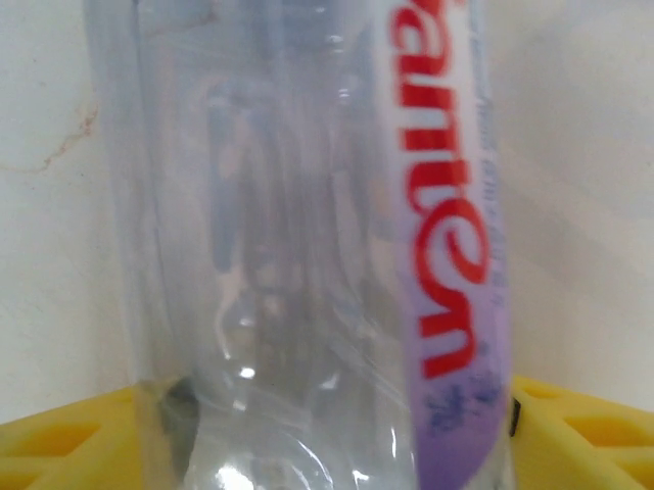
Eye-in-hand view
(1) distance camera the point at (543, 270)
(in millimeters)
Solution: 91 millimeters
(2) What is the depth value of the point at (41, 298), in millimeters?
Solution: 92 millimeters
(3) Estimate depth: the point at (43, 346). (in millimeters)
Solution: 93 millimeters
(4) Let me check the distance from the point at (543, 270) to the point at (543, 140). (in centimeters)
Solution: 2.9 centimeters
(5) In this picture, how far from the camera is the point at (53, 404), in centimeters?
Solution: 9.4 centimeters
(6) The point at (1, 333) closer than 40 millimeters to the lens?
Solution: No
